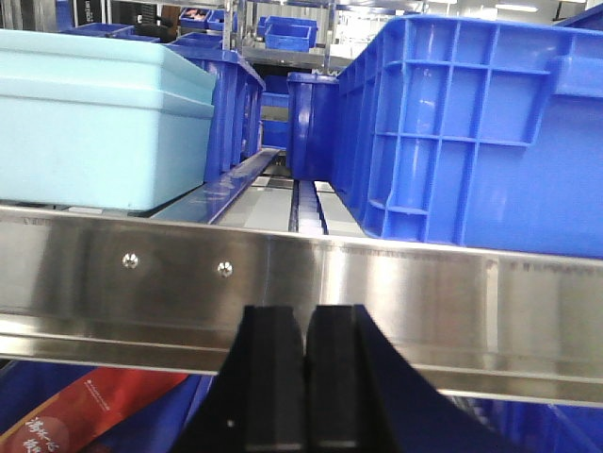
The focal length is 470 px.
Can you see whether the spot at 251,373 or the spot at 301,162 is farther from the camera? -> The spot at 301,162
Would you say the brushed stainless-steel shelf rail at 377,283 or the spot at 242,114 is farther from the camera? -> The spot at 242,114
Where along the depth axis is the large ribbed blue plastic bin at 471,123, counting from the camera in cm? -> 32.5cm
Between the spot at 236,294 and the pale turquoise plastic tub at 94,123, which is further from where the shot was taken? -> The pale turquoise plastic tub at 94,123
